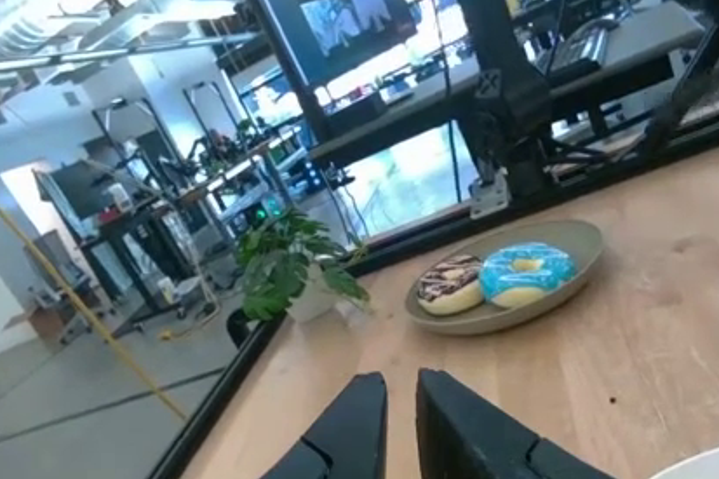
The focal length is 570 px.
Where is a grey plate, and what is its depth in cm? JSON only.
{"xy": [571, 236], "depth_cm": 56.8}
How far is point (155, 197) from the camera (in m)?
4.153
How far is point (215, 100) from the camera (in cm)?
490.5
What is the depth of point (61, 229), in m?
4.445
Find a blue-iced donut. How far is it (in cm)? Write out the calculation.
Pixel: (530, 269)
Edge pixels: (483, 287), (570, 257)
Span in the image = √((570 - 483)² + (287 - 257)²) = 92 px
True span ≈ 7.8 cm
Distance = focal length · true span / span in the image = 570 · 7.8 / 92 = 48.3 cm
